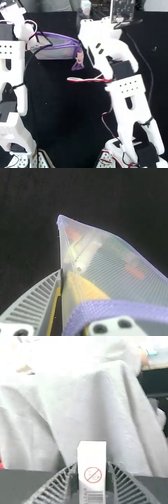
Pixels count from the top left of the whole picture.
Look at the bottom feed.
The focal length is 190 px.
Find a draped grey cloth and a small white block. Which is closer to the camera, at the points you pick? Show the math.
Draped grey cloth: at (77, 407), depth ≈ 52.2 cm
Small white block: at (92, 457), depth ≈ 11.9 cm
Compare the depths: 11.9 < 52.2
Closer to the camera: small white block
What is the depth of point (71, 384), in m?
0.51
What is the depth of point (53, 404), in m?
0.53
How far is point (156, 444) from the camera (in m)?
0.57
